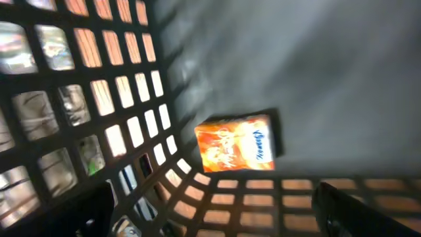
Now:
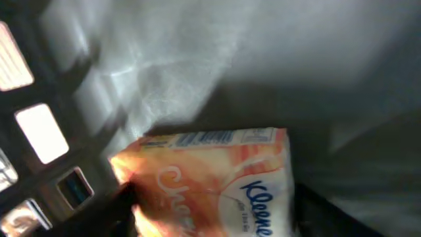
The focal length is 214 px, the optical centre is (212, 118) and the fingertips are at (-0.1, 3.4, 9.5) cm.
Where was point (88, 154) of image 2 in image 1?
[175, 131]
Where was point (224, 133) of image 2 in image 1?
[242, 118]
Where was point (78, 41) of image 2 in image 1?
[181, 78]
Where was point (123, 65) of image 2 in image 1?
[199, 89]
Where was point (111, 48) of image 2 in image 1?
[195, 82]
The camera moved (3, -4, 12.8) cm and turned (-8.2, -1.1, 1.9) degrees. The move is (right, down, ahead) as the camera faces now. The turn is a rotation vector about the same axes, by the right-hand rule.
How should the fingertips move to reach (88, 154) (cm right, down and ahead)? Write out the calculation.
In image 1: (175, 131)
Lens distortion: small
With the camera's turn undone = (175, 131) rotated by (8.2, 1.1, -1.9) degrees = (179, 101)
Parallax in x = 179 − 88 = 91 px
Pixels from centre = 179 − 212 = -33 px
Depth = (focal length × move right − pixels from centre × move ahead) / parallax = (214 × 3 − (-33) × 12.8) / 91 = (642 − (-422.4)) / 91 = 1064.4 / 91 = 11.7 cm
Right of the camera = (x − centre x) × depth / focal length = (88 − 212) × 11.7 / 214 = -6.8 cm
Down from the camera = (y − centre y) × depth / focal length = (154 − 118) × 11.7 / 214 = 2.0 cm
From the fingertips = (right, down, depth) − fingertips = (-6.8, 2.0, 11.7) − (-0.1, 3.4, 9.5) = (-6.7, -1.4, 2.2) cm
Between the fingers? no
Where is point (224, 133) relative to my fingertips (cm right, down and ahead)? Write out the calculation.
In image 1: (242, 118)
Lens distortion: small
With the camera's turn undone = (242, 118) rotated by (8.2, 1.1, -1.9) degrees = (246, 86)
Parallax in y = 86 − 133 = -47 px
Pixels from centre = 86 − 118 = -32 px
Depth = (focal length × move down − pixels from centre × move ahead) / parallax = (214 × (-4) − (-32) × 12.8) / (-47) = (-856 − (-409.6)) / (-47) = -446.4 / (-47) = 9.5 cm
Right of the camera = (x − centre x) × depth / focal length = (224 − 212) × 9.5 / 214 = 0.5 cm
Down from the camera = (y − centre y) × depth / focal length = (133 − 118) × 9.5 / 214 = 0.7 cm
From the fingertips = (right, down, depth) − fingertips = (0.5, 0.7, 9.5) − (-0.1, 3.4, 9.5) = (0.6, -2.7, 0.0) cm
Between the fingers? no
